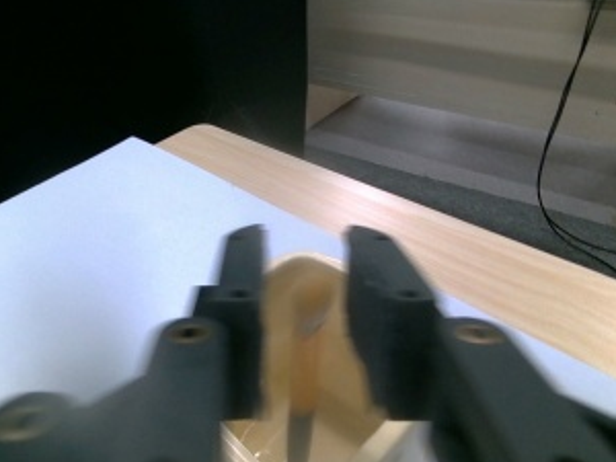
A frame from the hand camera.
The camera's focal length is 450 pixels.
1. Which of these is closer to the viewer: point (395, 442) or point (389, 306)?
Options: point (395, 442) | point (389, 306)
point (389, 306)
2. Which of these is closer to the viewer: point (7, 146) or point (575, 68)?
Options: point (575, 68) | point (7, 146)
point (7, 146)
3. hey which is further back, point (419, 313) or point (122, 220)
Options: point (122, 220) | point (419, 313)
point (122, 220)
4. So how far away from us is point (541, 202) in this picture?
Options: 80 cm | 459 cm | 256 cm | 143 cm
143 cm
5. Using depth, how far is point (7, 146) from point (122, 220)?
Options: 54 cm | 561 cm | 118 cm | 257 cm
54 cm
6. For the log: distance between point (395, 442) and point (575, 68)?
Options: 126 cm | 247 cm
126 cm
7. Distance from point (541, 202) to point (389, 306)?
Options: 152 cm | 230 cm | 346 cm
152 cm
